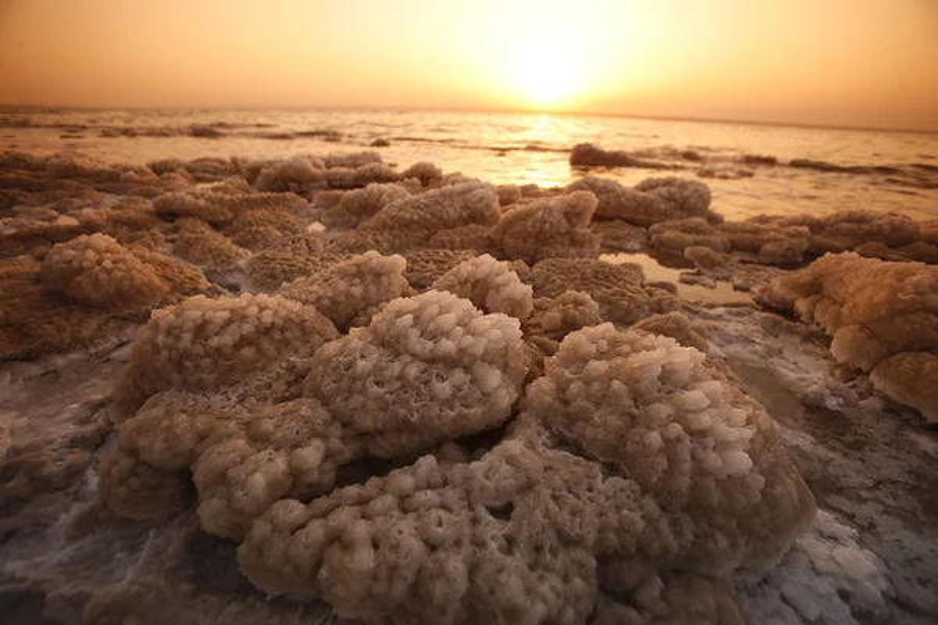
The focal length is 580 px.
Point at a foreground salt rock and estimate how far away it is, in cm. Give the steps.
Pixel: (297, 400)
Opposite edges: (103, 460), (519, 347)
Size in the image = √((519 - 103)² + (460 - 347)²) = 431 px
True size ≈ 46.4 cm
Depth = focal length · true size / size in the image = 580 · 46.4 / 431 = 62.4 cm
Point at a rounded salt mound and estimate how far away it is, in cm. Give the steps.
Pixel: (216, 344)
Opposite edges: (118, 380), (321, 314)
Size in the image = √((321 - 118)² + (380 - 314)²) = 213 px
True size ≈ 26.2 cm
Depth = focal length · true size / size in the image = 580 · 26.2 / 213 = 71.3 cm
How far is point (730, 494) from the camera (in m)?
0.542
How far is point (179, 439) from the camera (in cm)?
59.7
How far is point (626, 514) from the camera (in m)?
0.535
